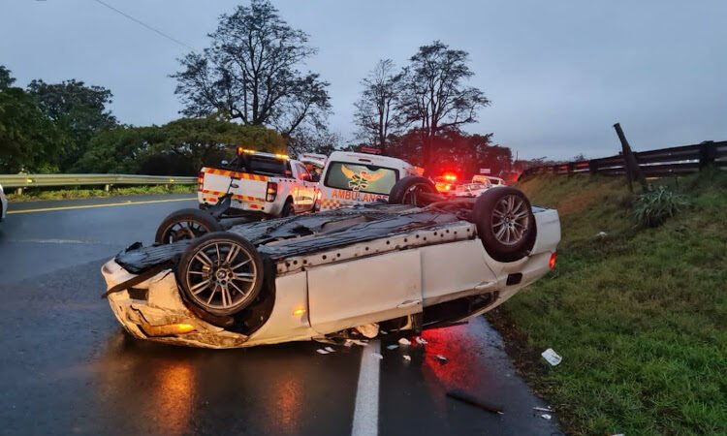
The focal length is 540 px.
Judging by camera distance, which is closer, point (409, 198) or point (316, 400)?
point (316, 400)

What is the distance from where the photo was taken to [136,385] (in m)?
3.74

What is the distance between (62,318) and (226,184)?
6723 millimetres

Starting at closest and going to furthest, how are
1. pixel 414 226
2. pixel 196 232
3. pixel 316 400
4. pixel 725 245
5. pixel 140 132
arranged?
1. pixel 316 400
2. pixel 414 226
3. pixel 196 232
4. pixel 725 245
5. pixel 140 132

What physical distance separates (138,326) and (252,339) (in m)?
0.88

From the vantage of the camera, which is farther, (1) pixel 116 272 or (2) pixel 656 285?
(2) pixel 656 285

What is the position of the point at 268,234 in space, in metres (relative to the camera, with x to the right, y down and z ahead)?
(-0.88, 0.16, 4.94)

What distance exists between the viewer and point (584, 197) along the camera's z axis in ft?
46.6

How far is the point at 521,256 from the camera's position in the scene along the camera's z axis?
16.0 feet

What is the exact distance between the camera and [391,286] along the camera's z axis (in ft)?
14.0

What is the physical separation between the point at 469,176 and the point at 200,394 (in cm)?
6058

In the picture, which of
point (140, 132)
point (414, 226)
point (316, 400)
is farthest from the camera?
point (140, 132)

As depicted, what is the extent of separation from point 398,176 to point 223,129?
25.6 m

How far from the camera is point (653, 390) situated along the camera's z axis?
416 centimetres

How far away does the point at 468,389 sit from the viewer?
417cm

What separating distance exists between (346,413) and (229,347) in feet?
3.85

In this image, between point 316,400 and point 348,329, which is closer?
point 316,400

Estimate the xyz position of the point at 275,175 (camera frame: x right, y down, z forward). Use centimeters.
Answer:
(-204, -98, 1252)

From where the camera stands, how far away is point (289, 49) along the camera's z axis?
43062 millimetres

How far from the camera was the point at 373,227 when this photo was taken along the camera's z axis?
4902 mm

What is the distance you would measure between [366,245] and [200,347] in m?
1.63

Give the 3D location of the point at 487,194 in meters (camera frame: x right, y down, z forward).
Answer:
(1.10, -0.21, 4.78)

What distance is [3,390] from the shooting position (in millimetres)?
3480
